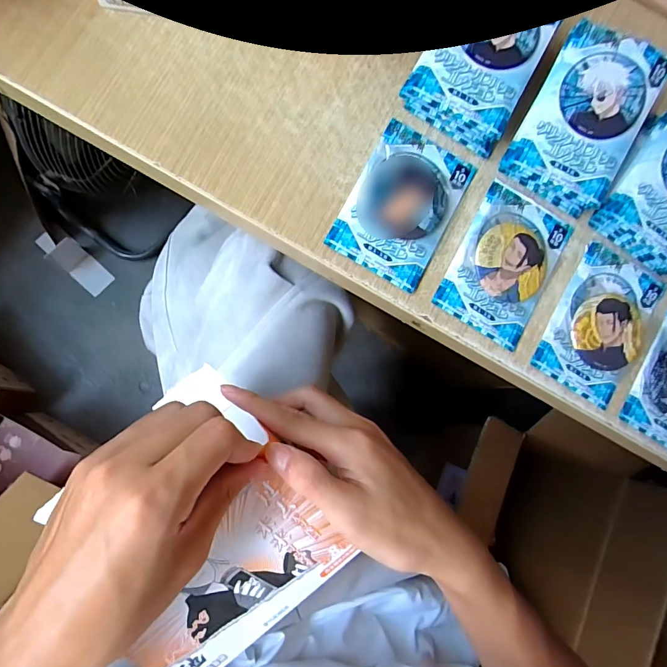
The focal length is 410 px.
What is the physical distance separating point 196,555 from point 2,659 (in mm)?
84

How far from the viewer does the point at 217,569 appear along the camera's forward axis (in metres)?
0.243

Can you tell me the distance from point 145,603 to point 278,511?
9.3 cm

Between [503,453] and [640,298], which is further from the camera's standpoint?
[503,453]

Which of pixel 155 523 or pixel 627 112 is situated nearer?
pixel 155 523

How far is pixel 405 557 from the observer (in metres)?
0.217

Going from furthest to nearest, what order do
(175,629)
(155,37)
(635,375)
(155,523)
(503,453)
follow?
1. (503,453)
2. (635,375)
3. (155,37)
4. (175,629)
5. (155,523)

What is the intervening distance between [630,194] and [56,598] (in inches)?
16.14

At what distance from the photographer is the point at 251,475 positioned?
21.6cm

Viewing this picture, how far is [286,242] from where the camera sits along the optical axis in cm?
27.8

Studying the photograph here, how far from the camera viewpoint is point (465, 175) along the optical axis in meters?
0.305

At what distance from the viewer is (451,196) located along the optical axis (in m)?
0.300

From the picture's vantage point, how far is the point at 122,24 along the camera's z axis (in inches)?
10.79

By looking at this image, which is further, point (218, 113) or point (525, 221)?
point (525, 221)

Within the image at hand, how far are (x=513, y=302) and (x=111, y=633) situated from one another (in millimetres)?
299

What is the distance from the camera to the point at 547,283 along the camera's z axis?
1.014 feet

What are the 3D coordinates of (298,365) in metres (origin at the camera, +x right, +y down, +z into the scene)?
(-0.031, 0.028, 0.340)

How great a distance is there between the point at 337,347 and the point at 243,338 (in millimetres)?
110

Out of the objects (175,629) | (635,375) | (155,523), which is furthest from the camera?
(635,375)

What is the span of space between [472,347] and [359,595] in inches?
9.42

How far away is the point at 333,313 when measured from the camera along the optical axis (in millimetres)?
378

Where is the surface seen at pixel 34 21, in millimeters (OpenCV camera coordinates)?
(-190, -196, 263)

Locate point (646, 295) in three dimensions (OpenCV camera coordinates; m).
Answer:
(0.233, -0.026, 0.324)
